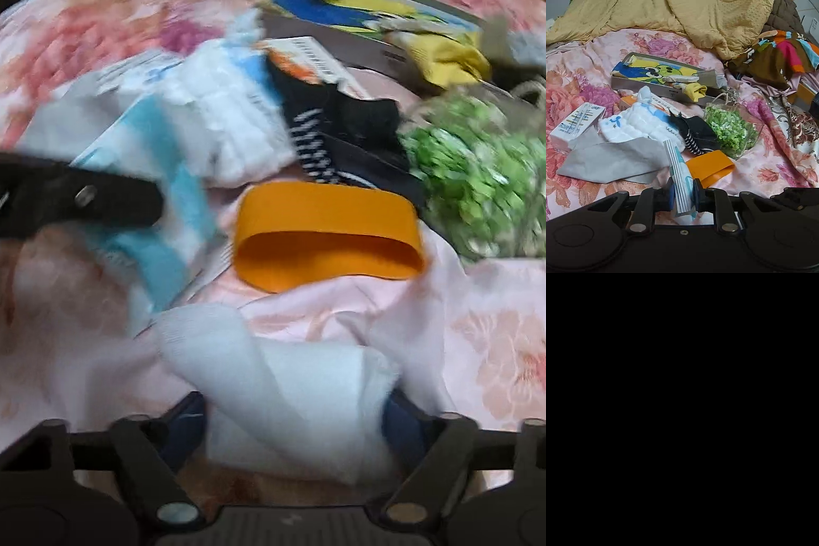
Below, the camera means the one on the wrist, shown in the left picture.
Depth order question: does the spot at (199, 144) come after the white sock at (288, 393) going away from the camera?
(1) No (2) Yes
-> 2
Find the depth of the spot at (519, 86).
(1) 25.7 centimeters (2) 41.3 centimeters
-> 1
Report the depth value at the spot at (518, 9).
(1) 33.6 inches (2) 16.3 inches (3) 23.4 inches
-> 2
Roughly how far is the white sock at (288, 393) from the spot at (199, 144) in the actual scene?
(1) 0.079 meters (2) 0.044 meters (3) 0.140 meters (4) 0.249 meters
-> 3
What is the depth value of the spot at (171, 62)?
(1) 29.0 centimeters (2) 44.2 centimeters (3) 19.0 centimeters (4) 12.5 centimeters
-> 1
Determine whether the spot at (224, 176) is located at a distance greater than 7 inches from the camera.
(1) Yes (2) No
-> 1
